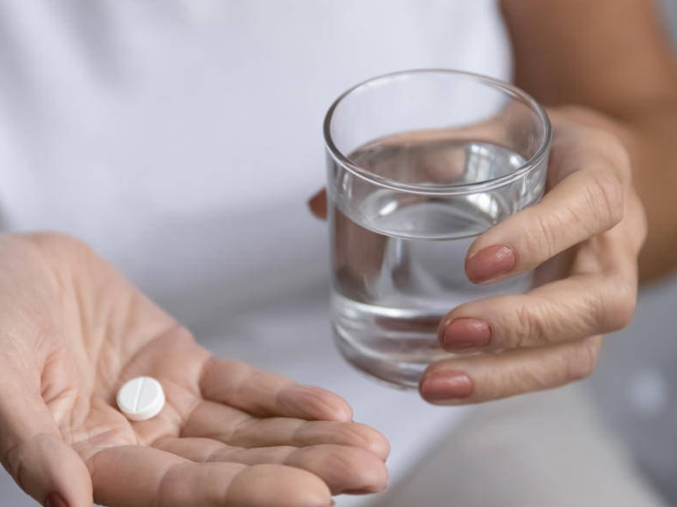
Question: Let me check the distance from the clear drinking glass seen at (421, 205) to the spot at pixel (579, 360). In inches, please. Tell me briefly.
Answer: Estimated: 3.1 in.

Question: Estimate depth: the clear drinking glass. In inches, please. Tell me briefly.
Answer: I'd say 18.1 in.

Question: Estimate the distance from the camera to the spot at pixel (214, 421). In inches, please. Tell me briefly.
Answer: It's 18.3 in away.

Question: Next, the distance between the spot at pixel (302, 19) and the spot at pixel (506, 371). In inches, please. Tell me briefly.
Answer: Somewhere around 7.9 in.

Question: Which of these two is further from the camera: the spot at pixel (579, 360), the spot at pixel (302, 19)? Tell me briefly.
Answer: It would be the spot at pixel (302, 19).

Question: Please tell me the depth of the spot at pixel (506, 371) as seen from the camera. In inches, please. Tell me briefly.
Answer: Looks like 18.8 in.

